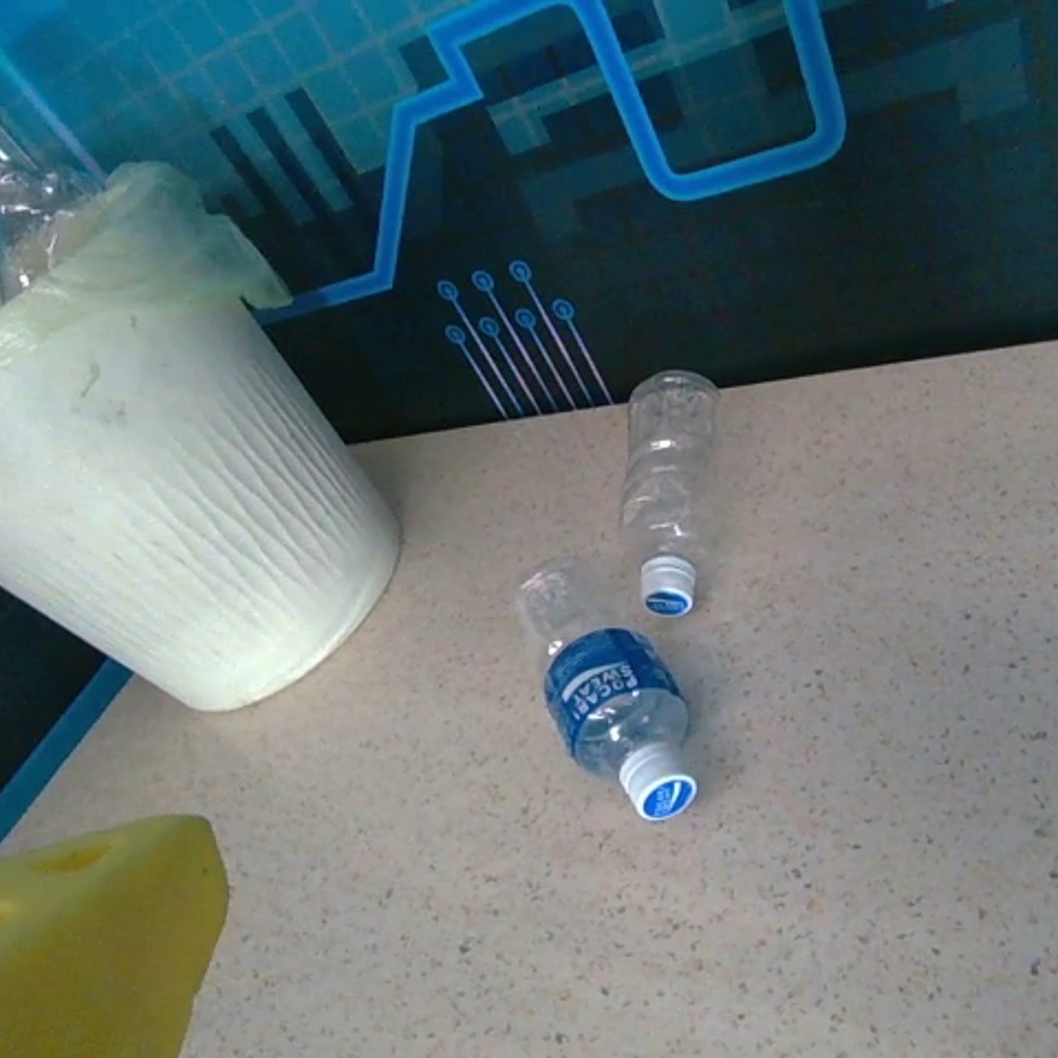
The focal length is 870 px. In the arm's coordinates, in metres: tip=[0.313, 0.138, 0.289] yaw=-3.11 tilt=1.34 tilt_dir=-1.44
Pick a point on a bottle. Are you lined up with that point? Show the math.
Bottle: pixel (618, 710)
Spot straight below the gripper: below the image
Error right in the image ≈ -0.104 m
Error up in the image ≈ 0.206 m
Image right, in the arm's axes = (cos(yaw), sin(yaw)) = (cos(-3.11), sin(-3.11)) = (-1.000, -0.032)
Image up, in the arm's axes = (-sin(yaw), cos(yaw)) = (0.032, -1.000)
Move = error right × image right + error up × image up = -0.104 × (-1.000, -0.032) + 0.206 × (0.032, -1.000) = (0.111, -0.203) m
New position = tip + move = (0.313, 0.138) + (0.111, -0.203) = (0.424, -0.065) m
Distance to move = √(0.111² + (-0.203)²) = 0.231 m
Lined up (within 0.02 m)? 0.231 ≥ 0.02, so no
